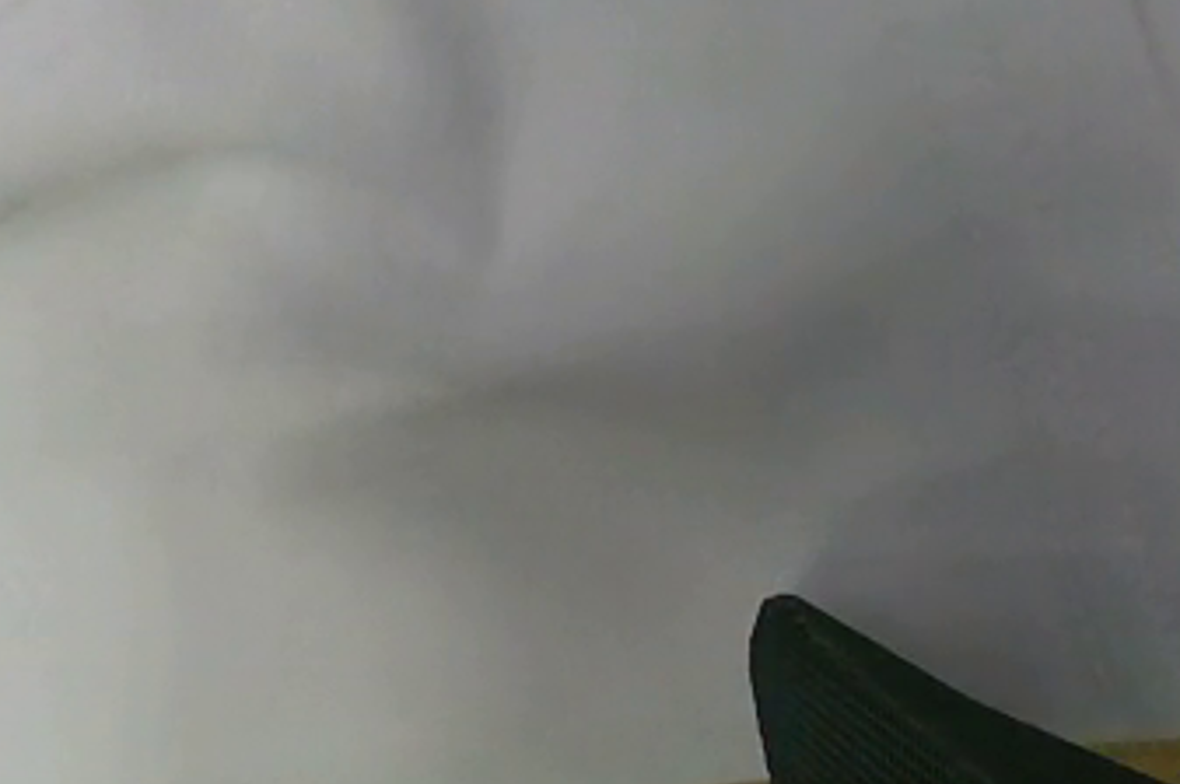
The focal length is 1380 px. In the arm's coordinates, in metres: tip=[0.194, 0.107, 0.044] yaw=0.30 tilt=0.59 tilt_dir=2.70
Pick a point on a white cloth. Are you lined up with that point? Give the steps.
White cloth: pixel (358, 162)
Spot straight below the gripper: (464, 498)
Error right in the picture ~ -0.013 m
Error up in the picture ~ 0.042 m
Picture right, in the arm's axes = (cos(yaw), sin(yaw)) = (cos(0.30), sin(0.30)) = (0.955, 0.296)
Picture up, in the arm's axes = (-sin(yaw), cos(yaw)) = (-0.296, 0.955)
Move = error right * picture right + error up * picture up = -0.013 * (0.955, 0.296) + 0.042 * (-0.296, 0.955) = (-0.025, 0.036) m
New position = tip + move = (0.194, 0.107) + (-0.025, 0.036) = (0.169, 0.143) m
Distance to move = sqrt((-0.025)**2 + 0.036**2) = 0.044 m
Lined up (within 0.02 m)? 0.044 >= 0.02, so no
